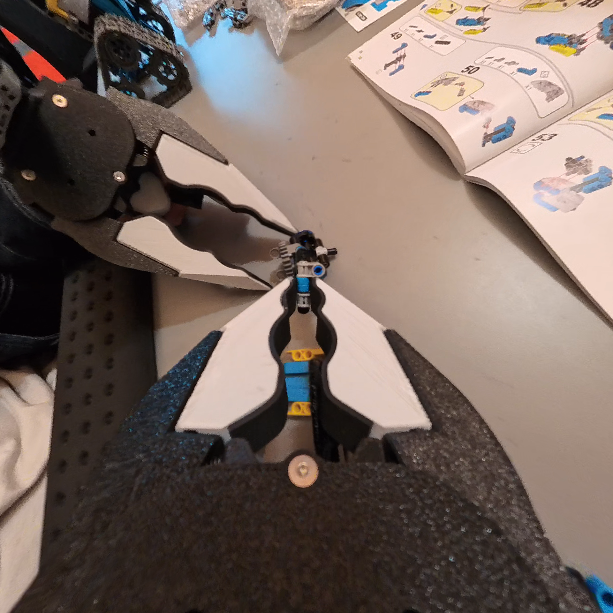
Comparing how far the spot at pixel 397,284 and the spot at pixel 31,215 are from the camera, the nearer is the spot at pixel 397,284.
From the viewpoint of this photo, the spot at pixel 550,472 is 12 cm away.
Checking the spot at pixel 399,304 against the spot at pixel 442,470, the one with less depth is the spot at pixel 442,470.
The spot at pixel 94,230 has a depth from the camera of 16 cm.
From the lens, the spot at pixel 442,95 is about 18 cm away.
